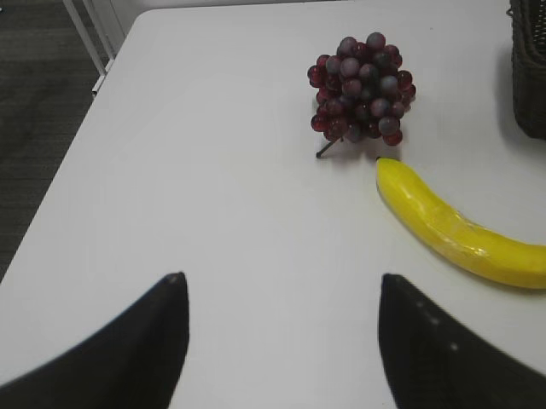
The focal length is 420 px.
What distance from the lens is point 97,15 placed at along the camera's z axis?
2.251 ft

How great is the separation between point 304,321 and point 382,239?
0.327 ft

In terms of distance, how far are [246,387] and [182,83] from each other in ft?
1.173

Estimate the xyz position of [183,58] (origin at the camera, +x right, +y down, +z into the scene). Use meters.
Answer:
(-0.116, -0.172, 0.546)

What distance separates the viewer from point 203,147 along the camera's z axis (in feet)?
1.461

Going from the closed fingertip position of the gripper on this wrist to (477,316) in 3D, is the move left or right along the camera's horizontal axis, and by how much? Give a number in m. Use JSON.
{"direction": "right", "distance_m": 0.152}

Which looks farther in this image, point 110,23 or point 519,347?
point 110,23

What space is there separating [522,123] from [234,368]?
1.162ft

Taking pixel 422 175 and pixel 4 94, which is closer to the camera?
pixel 422 175

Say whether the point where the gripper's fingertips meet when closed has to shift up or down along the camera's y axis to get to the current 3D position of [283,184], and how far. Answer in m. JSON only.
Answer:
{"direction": "up", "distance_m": 0.041}

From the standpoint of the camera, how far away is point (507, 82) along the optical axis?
471 mm

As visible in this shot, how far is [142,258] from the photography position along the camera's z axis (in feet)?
1.211

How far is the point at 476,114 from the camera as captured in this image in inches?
17.55

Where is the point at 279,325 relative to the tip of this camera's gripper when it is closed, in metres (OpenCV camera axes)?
(0.002, 0.070, 0.206)

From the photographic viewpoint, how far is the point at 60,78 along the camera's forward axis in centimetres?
175.7

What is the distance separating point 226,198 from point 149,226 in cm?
7.5

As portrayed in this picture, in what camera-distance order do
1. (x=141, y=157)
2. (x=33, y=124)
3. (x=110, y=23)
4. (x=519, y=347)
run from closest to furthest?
(x=519, y=347) < (x=141, y=157) < (x=110, y=23) < (x=33, y=124)

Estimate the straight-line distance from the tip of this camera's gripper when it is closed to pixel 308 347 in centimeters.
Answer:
21.3

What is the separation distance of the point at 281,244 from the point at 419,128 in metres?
0.198

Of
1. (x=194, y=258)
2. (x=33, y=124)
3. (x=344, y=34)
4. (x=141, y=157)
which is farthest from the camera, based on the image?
(x=33, y=124)

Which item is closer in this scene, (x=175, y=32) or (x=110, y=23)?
(x=175, y=32)

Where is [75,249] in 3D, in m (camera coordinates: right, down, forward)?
(-0.177, 0.053, 0.380)

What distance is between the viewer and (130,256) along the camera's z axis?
372 millimetres

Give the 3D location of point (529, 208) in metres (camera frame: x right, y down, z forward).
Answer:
(0.227, 0.016, 0.374)

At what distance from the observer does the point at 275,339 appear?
32.0 centimetres

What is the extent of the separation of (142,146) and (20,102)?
5.048ft

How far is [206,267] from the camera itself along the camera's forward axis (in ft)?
1.179
